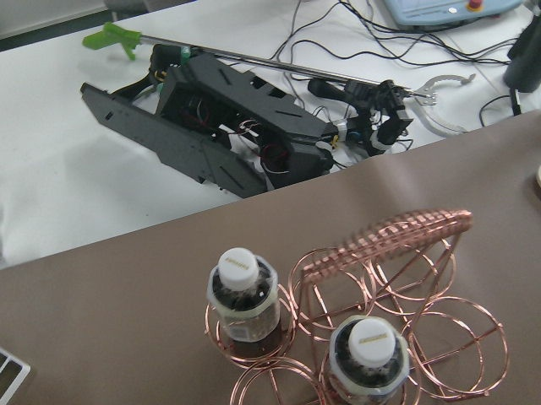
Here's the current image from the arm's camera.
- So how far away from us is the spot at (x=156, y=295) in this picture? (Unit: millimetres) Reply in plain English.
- Relative to the camera, the spot at (x=156, y=295) sits at a depth of 517 millimetres.
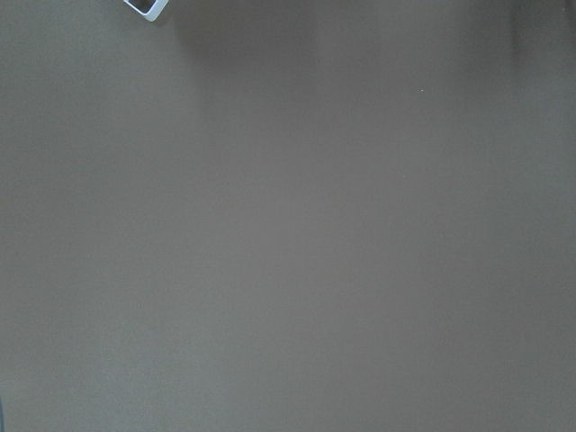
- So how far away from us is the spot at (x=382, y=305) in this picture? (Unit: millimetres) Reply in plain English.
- Relative to the camera, the spot at (x=382, y=305) sits at a depth of 364 millimetres.
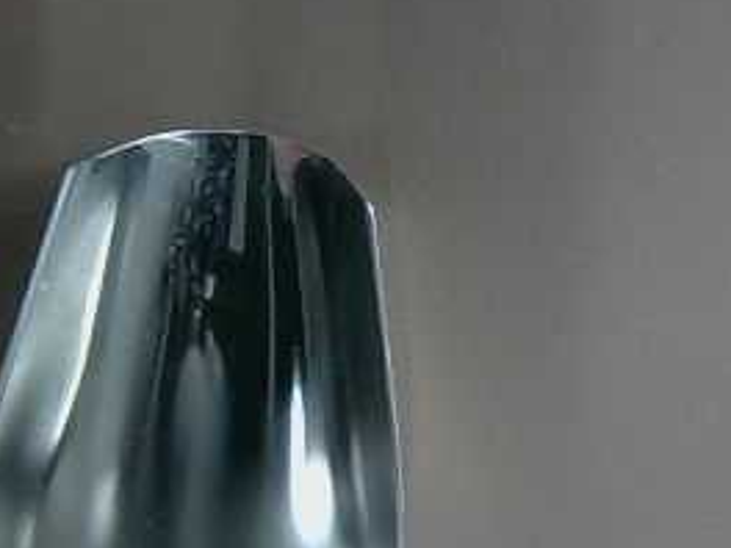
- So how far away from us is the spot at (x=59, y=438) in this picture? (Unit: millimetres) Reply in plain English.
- Relative to the camera, the spot at (x=59, y=438) sits at a depth of 299 millimetres.
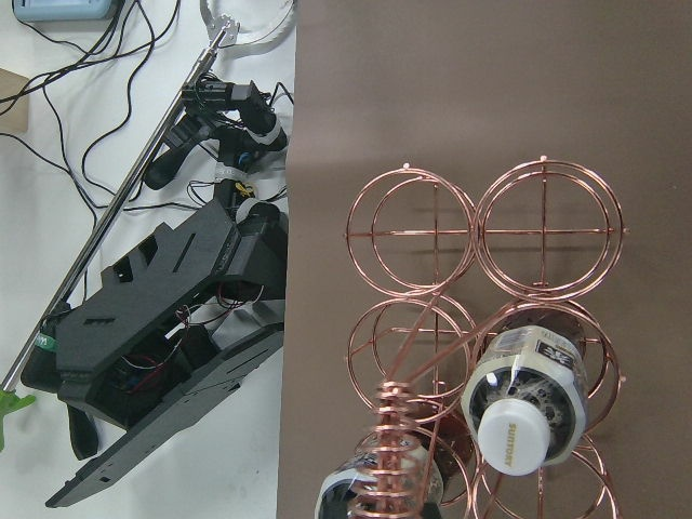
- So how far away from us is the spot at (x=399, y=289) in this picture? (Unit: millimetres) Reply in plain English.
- Relative to the camera, the spot at (x=399, y=289) sits at a depth of 479 millimetres.
